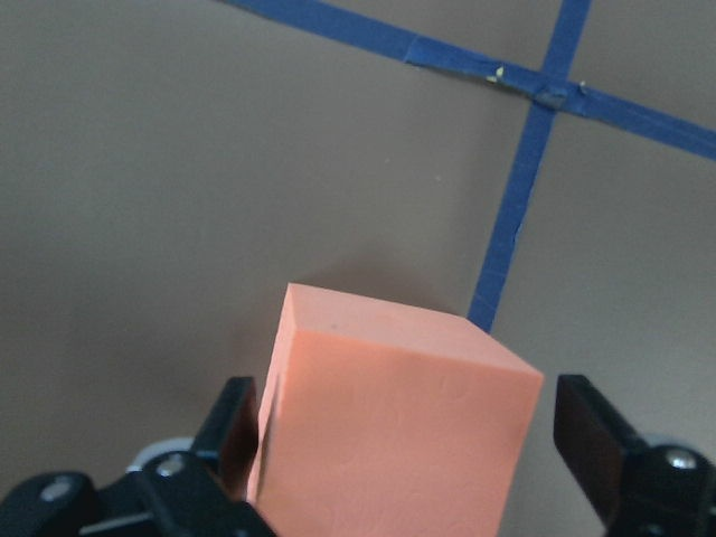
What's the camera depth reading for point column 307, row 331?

11.8 cm

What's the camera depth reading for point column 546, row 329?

19.1 cm

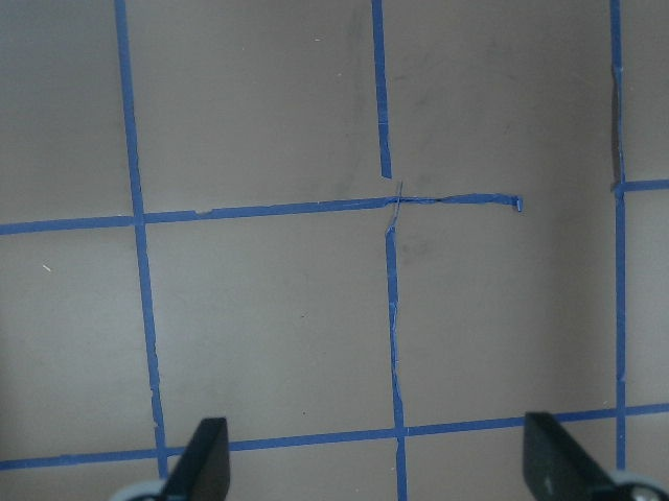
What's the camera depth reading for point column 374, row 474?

51.4 cm

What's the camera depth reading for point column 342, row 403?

50.4 cm

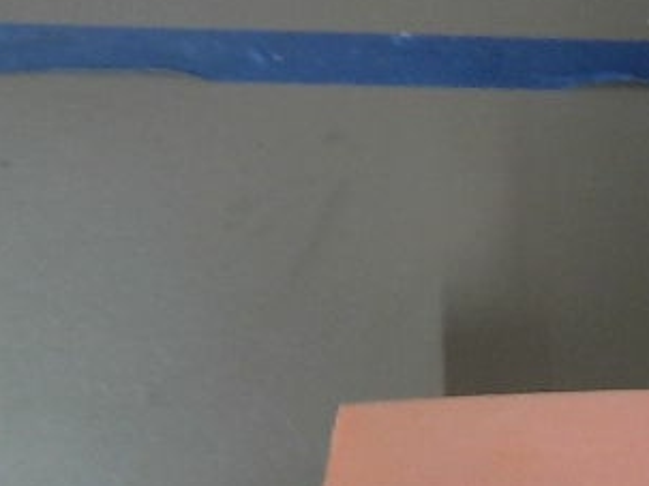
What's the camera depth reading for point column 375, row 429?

15.6 cm

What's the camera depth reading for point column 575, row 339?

19.3 cm

